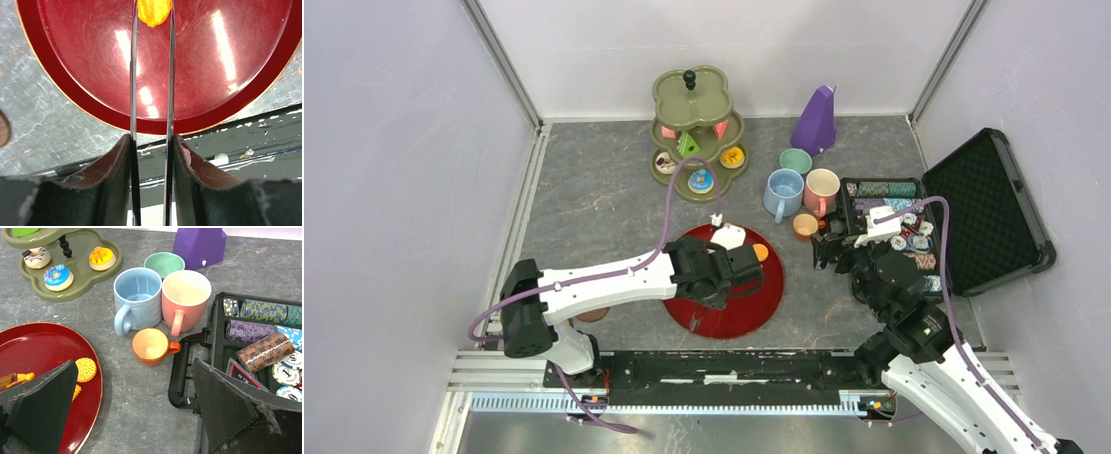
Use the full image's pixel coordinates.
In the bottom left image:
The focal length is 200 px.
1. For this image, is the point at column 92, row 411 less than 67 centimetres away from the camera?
Yes.
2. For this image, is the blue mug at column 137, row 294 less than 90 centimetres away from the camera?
Yes.
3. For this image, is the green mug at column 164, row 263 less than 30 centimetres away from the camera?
No.
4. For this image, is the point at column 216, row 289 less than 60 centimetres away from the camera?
Yes.
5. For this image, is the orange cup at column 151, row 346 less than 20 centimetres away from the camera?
No.
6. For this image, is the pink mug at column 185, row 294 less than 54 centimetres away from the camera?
Yes.
